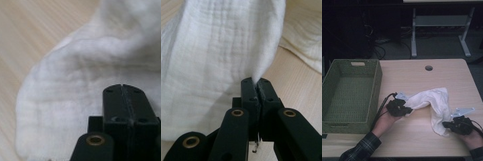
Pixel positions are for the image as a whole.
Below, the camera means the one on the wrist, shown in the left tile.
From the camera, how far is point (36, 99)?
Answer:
Roughly 0.102 m from the viewpoint.
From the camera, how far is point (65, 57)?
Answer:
Roughly 0.106 m from the viewpoint.
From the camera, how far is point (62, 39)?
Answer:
Roughly 0.136 m from the viewpoint.
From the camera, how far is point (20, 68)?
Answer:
Roughly 0.133 m from the viewpoint.
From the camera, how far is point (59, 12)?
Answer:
Roughly 0.146 m from the viewpoint.
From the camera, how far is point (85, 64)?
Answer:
Roughly 0.105 m from the viewpoint.
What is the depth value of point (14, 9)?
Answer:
Point (14, 9) sits about 0.153 m away.
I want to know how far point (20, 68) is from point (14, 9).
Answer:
The distance is about 0.046 m.
